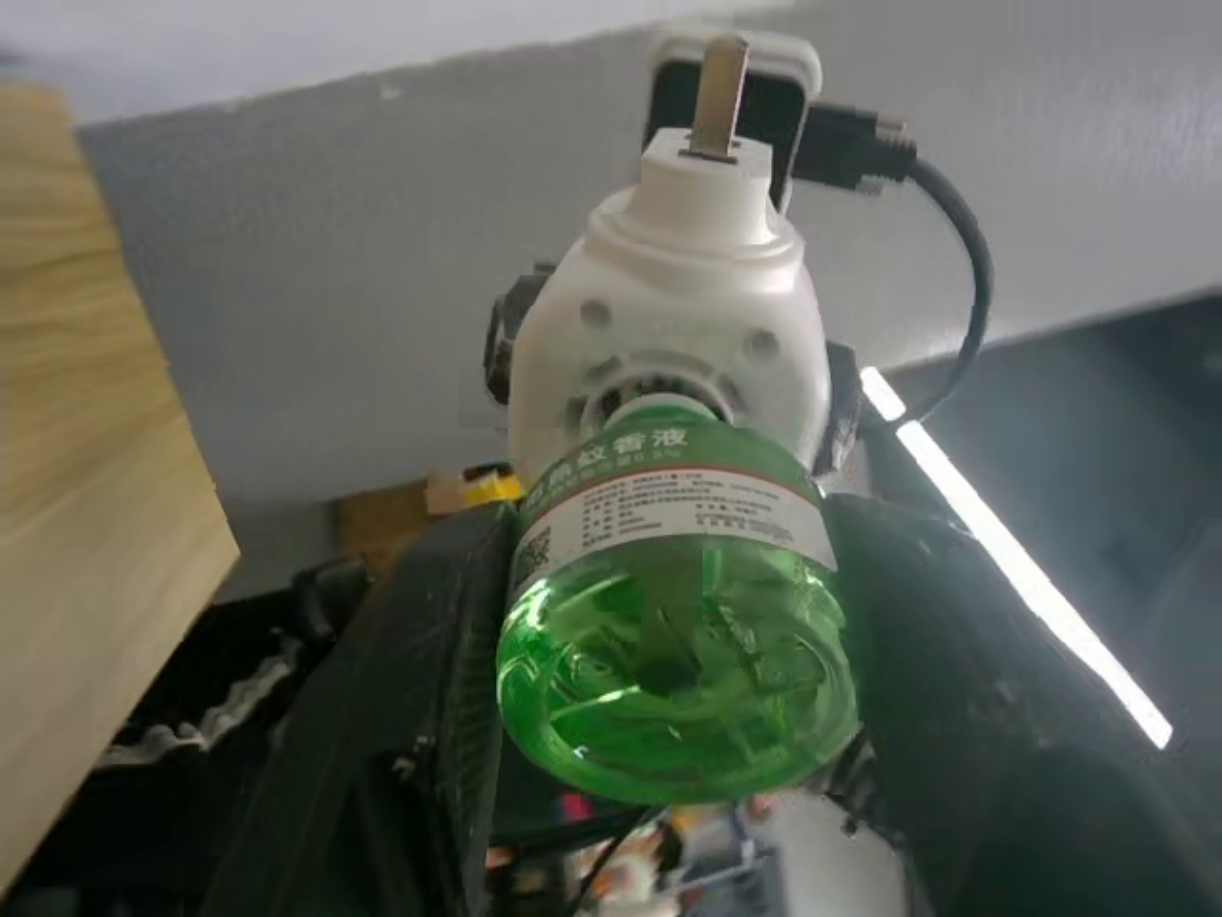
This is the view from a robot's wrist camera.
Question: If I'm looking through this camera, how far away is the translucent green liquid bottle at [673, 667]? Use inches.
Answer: 3.2

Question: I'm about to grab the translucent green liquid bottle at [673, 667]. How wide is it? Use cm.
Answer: 3.3

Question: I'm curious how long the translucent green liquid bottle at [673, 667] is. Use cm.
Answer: 4.7

